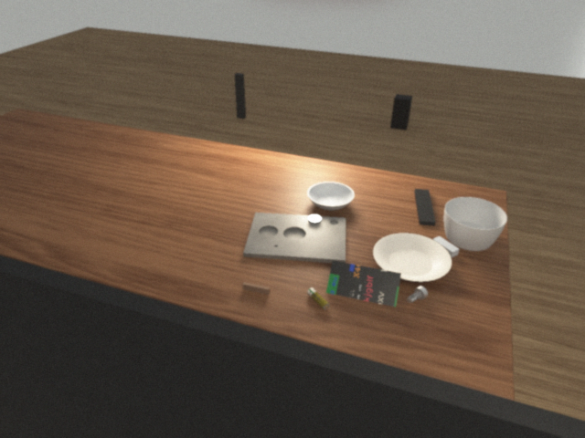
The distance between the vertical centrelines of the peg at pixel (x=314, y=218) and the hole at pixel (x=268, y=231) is 10.9 centimetres.
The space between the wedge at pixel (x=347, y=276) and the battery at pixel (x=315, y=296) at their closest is 2.0 centimetres.
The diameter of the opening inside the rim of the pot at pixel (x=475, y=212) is 12.3 centimetres.
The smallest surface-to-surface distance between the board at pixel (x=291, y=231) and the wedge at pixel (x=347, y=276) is 4.1 centimetres.
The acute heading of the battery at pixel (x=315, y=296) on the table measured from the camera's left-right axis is 56 deg.
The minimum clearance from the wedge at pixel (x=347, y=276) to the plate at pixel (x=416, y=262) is 0.9 centimetres.
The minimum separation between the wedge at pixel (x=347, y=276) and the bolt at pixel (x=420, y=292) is 1.7 centimetres.
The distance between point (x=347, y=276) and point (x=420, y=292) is 13.4 centimetres.
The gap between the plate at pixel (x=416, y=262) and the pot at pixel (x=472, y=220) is 4.0 centimetres.
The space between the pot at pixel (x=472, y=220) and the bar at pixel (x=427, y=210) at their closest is 2.3 centimetres.
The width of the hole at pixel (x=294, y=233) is 4.9 centimetres.
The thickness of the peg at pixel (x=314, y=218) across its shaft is 2.9 centimetres.
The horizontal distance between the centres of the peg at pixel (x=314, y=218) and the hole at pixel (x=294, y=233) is 6.4 centimetres.
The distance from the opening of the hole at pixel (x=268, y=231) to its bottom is 0.7 centimetres.
